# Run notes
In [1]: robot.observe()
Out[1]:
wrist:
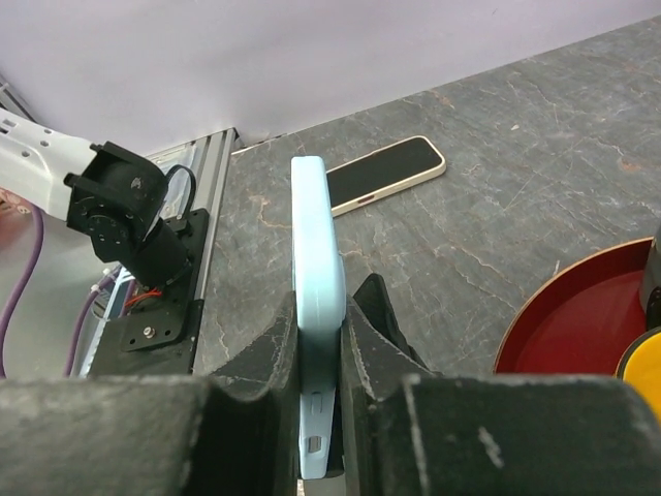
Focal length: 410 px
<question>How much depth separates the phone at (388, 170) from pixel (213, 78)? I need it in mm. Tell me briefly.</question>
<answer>By about 161 millimeters.</answer>
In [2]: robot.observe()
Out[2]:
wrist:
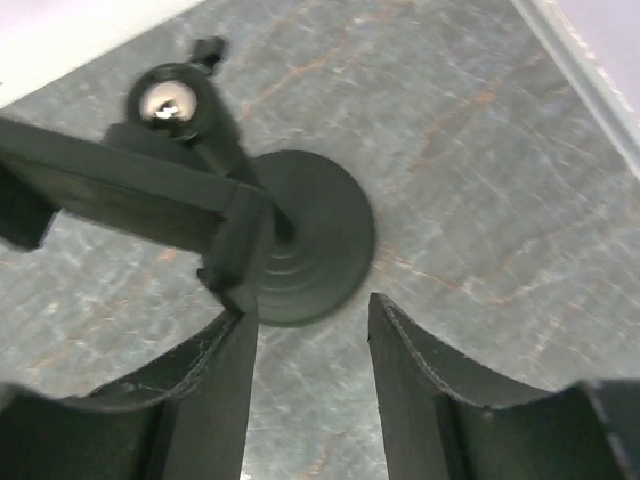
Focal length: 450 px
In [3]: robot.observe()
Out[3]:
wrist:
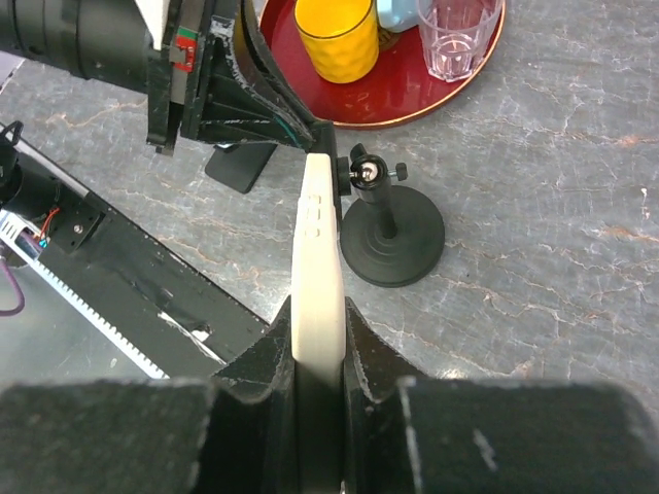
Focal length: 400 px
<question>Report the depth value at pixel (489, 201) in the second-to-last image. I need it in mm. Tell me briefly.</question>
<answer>Looks like 278 millimeters.</answer>
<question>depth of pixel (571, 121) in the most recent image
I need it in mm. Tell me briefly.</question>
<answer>Depth: 429 millimeters.</answer>
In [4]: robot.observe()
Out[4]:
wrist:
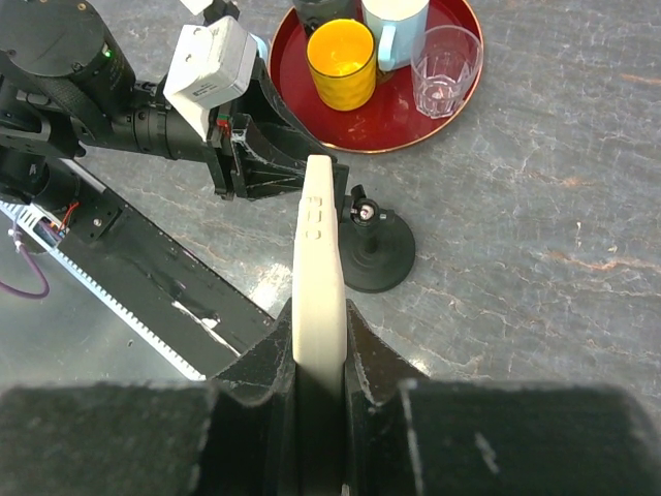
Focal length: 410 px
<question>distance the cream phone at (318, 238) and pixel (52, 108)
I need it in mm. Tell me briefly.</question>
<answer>Estimated: 285 millimeters.</answer>
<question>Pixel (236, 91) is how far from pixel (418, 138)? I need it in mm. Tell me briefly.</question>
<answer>367 millimeters or so.</answer>
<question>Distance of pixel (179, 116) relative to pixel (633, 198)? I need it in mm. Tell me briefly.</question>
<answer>Roughly 533 millimeters in a straight line.</answer>
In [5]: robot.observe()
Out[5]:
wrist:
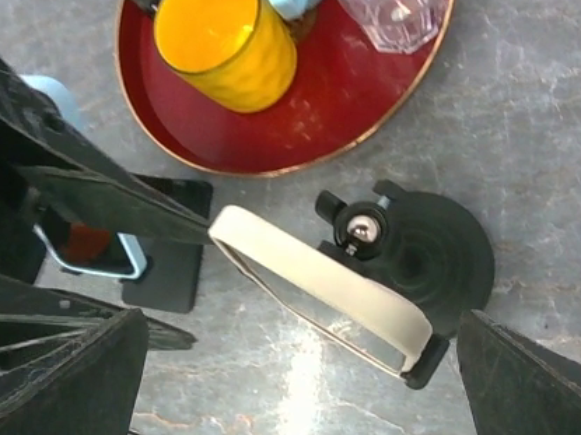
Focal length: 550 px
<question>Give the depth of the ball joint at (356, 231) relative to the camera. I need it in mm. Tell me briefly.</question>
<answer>243 millimeters or so.</answer>
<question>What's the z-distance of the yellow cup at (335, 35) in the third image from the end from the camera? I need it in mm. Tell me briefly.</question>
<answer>The depth is 416 millimeters.</answer>
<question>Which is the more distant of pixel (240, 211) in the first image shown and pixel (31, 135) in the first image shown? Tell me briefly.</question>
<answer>The more distant is pixel (240, 211) in the first image shown.</answer>
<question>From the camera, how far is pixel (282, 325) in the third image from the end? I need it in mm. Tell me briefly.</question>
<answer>110 millimeters from the camera.</answer>
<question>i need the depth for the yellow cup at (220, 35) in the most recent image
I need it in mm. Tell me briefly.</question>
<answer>The yellow cup at (220, 35) in the most recent image sits about 396 millimeters away.</answer>
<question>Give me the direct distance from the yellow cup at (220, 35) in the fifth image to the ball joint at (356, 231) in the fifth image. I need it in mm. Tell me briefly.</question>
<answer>Approximately 219 millimeters.</answer>
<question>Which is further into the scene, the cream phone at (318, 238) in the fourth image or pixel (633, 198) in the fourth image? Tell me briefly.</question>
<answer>pixel (633, 198) in the fourth image</answer>
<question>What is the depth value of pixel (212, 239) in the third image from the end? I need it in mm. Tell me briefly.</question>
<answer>Roughly 494 millimeters from the viewpoint.</answer>
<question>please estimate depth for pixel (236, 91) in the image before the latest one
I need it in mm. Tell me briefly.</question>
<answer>Its depth is about 238 millimeters.</answer>
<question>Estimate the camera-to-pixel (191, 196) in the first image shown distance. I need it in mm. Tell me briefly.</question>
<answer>It's about 529 millimeters away.</answer>
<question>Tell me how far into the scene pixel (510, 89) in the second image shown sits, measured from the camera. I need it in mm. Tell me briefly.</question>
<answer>Close to 291 millimeters.</answer>
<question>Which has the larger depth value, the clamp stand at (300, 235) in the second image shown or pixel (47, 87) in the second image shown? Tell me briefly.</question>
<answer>Pixel (47, 87) in the second image shown is deeper.</answer>
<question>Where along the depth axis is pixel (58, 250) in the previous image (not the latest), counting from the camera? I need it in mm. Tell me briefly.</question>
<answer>That's 602 millimeters.</answer>
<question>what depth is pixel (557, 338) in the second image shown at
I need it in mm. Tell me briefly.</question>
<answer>258 millimeters.</answer>
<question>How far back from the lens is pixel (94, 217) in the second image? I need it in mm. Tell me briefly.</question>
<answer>Around 118 millimeters.</answer>
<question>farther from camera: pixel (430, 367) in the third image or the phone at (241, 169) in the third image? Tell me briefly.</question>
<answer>The phone at (241, 169) in the third image is the more distant one.</answer>
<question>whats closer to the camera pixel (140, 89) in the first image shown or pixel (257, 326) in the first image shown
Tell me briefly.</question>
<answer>The nearer one is pixel (257, 326) in the first image shown.</answer>
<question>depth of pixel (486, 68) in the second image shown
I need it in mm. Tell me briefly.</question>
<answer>Roughly 296 millimeters from the viewpoint.</answer>
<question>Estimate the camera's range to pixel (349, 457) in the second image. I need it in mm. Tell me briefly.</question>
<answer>Approximately 258 millimeters.</answer>
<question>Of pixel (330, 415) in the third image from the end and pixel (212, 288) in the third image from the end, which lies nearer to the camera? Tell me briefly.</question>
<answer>Should be pixel (330, 415) in the third image from the end.</answer>
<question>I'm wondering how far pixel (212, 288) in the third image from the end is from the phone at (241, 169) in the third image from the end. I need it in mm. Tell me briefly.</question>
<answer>Around 151 millimeters.</answer>
